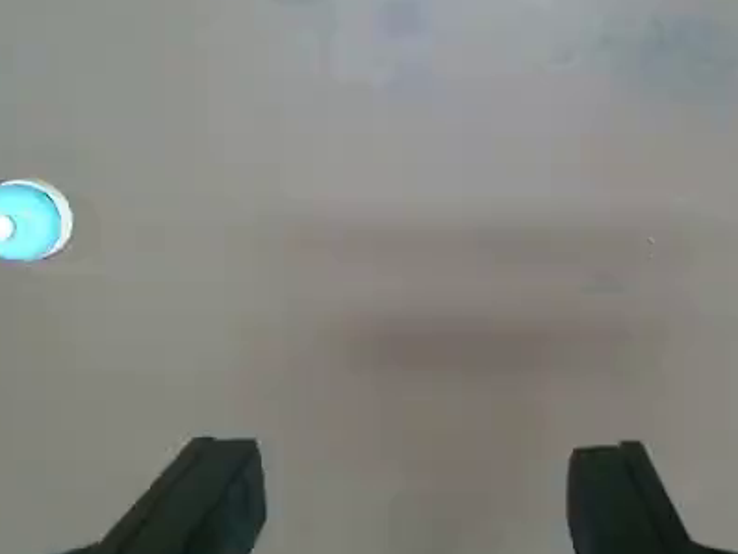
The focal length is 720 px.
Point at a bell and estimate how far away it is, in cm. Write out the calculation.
Position in the image: (19, 225)
Edge pixels: (23, 180), (23, 260)
Size in the image = 260 − 180 = 80 px
True size ≈ 6.1 cm
Distance from the camera = focal length × true size ÷ size in the image = 720 × 6.1 ÷ 80 = 54.9 cm
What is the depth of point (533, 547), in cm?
63.2
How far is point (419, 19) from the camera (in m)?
0.542
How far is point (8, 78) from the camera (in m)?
0.542
